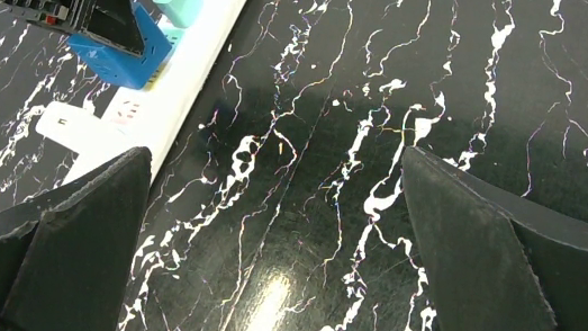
Question: is the white power strip at column 142, row 118 on the gripper's right side
Answer: No

Question: What's the depth of the white power strip at column 142, row 118 in this frame? Roughly is fine.
Answer: Around 43 cm

